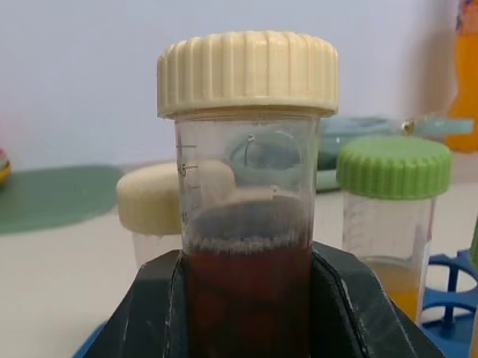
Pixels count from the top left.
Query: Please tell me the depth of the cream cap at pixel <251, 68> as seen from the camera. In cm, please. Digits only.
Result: 7.0
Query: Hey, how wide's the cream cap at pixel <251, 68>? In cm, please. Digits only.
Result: 1.1
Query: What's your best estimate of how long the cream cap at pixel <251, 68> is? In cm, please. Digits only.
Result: 3.1
